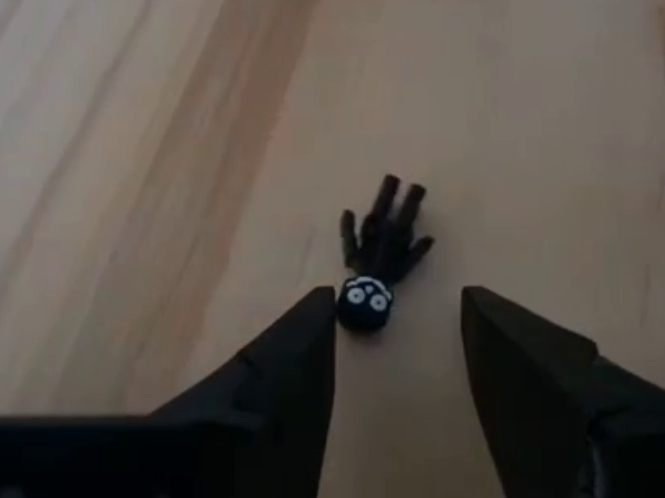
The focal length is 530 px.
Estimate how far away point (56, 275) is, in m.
0.123
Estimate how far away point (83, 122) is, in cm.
14.0
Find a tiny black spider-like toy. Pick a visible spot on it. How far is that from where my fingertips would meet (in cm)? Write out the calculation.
Where the fingertips would meet: at (411, 315), depth ≈ 11.0 cm
Tiny black spider-like toy: at (386, 253), depth ≈ 11.8 cm
Forward = object depth − fingertip depth = 11.8 − 11.0 = 0.8 cm
Right of the fingertips ≈ -0.5 cm
Down from the fingertips ≈ -1.2 cm
Total distance = √(forward² + right² + down²) = √(0.8² + (-0.5)² + (-1.2)²) = 1.5 cm
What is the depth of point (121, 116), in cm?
14.0
